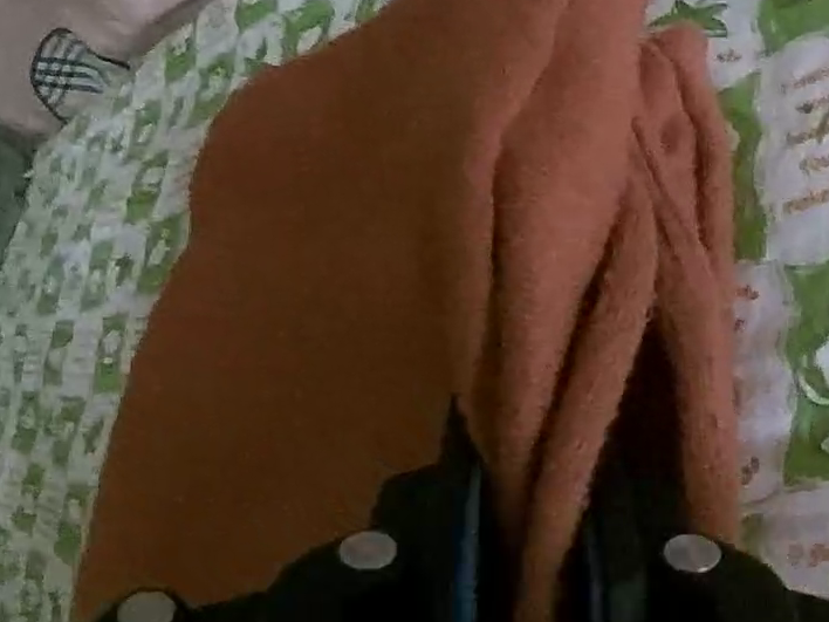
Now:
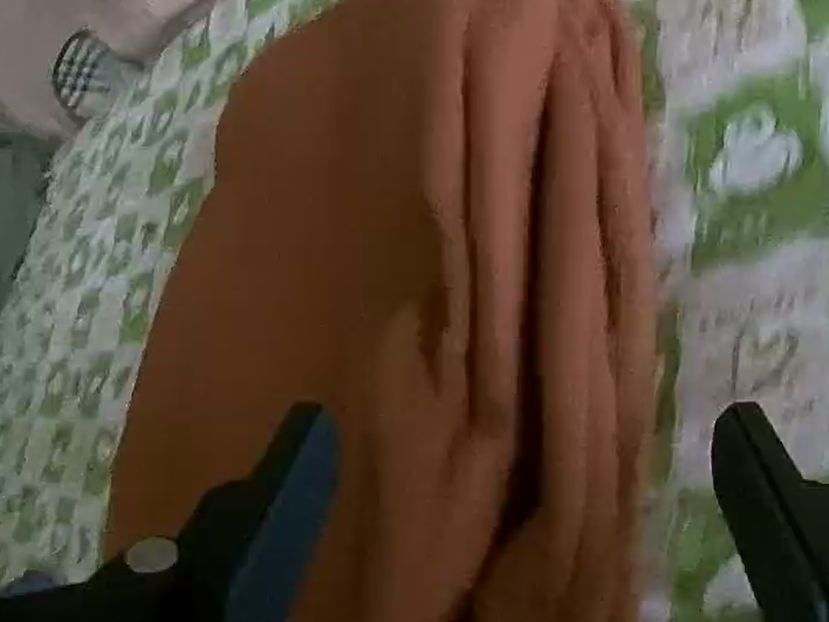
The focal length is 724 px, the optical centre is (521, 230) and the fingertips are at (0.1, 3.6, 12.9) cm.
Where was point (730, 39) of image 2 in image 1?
out of view
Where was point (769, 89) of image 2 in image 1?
out of view
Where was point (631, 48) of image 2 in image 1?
[722, 163]
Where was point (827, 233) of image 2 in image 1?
out of view
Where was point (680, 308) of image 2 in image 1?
[765, 525]
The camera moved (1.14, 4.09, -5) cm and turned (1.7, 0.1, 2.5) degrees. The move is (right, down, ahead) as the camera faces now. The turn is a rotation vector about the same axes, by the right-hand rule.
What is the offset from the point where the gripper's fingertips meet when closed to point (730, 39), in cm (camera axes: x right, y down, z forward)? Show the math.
Match in image 1: out of view, so can't triangulate
Estimated depth ≈ 19.0 cm
Right of the camera ≈ 5.8 cm
Down from the camera ≈ -5.3 cm
Offset = (right, down, depth) − fingertips = (5.8, -5.3, 19.0) − (0.1, 3.6, 12.9) = (5.7, -8.9, 6.1) cm
Would the fingertips close on that exact spot? no
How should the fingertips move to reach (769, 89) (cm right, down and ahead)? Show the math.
Match in image 1: out of view, so can't triangulate
Estimated depth ≈ 17.6 cm
Right of the camera ≈ 6.4 cm
Down from the camera ≈ -3.6 cm
Offset = (right, down, depth) − fingertips = (6.4, -3.6, 17.6) − (0.1, 3.6, 12.9) = (6.3, -7.2, 4.7) cm
Would the fingertips close on that exact spot? no
